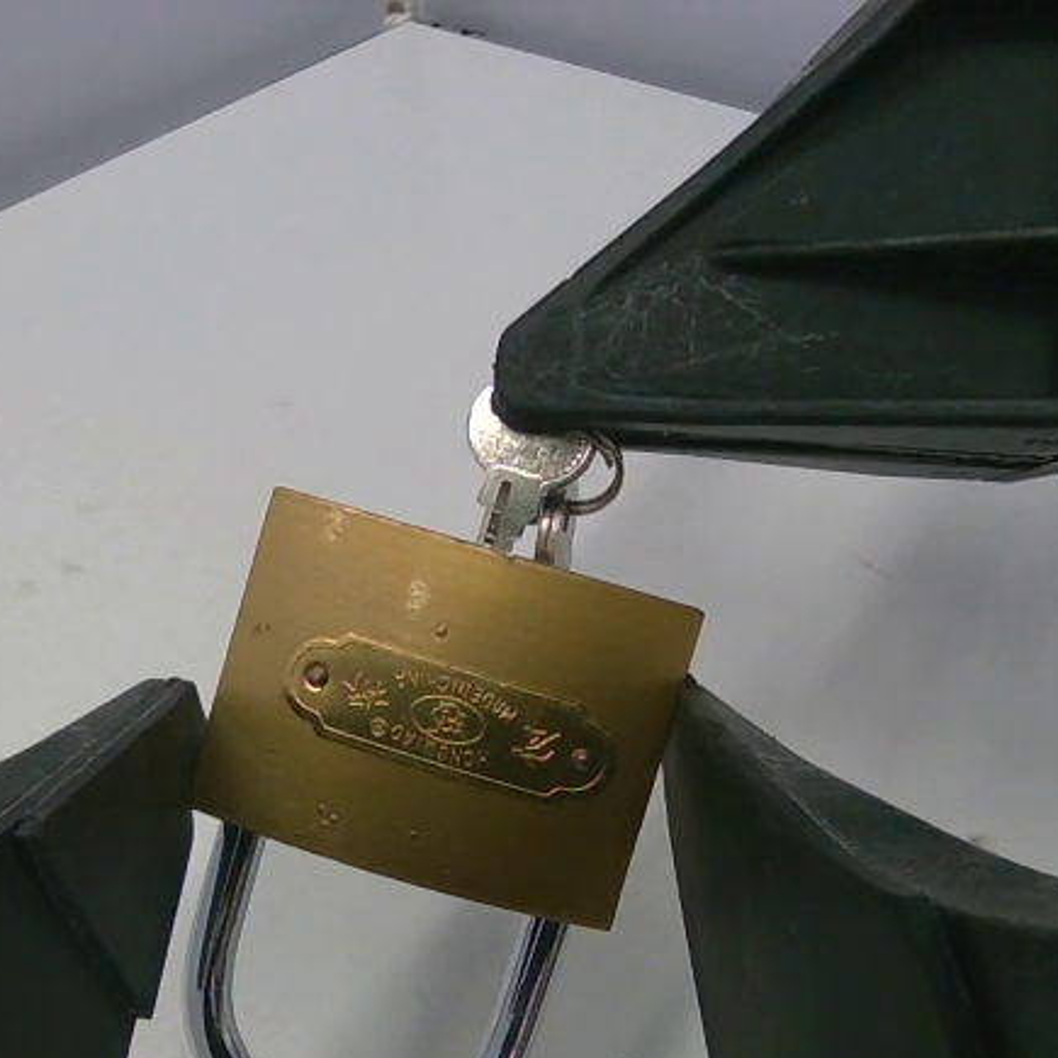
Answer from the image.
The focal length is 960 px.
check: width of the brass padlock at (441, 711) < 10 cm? Yes.
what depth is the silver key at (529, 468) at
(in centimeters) 13.9 cm.
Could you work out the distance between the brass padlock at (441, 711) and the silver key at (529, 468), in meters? 0.038 m.
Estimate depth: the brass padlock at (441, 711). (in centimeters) 13.3 cm.
